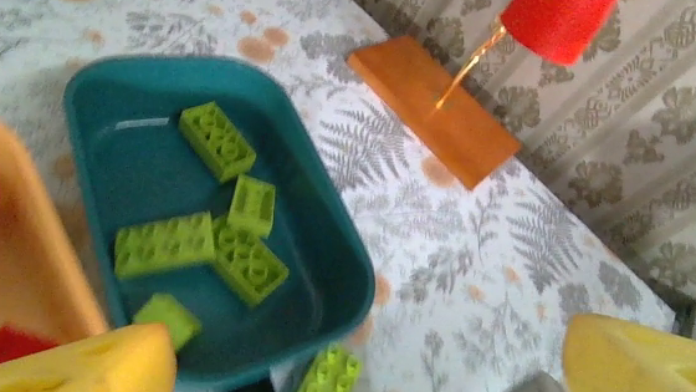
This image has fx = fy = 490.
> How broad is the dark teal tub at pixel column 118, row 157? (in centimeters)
16.3 cm
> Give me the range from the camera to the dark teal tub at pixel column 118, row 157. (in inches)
14.6 in
